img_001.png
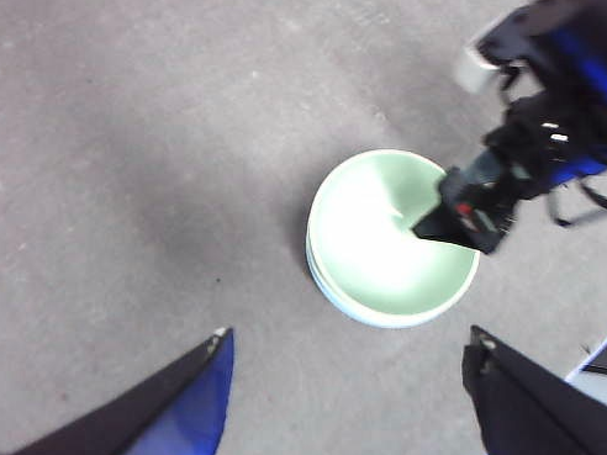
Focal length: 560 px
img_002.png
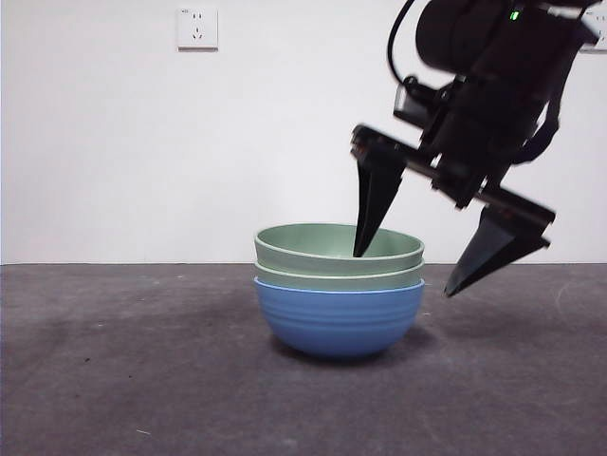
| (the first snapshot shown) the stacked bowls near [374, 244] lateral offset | 2 centimeters to the right |
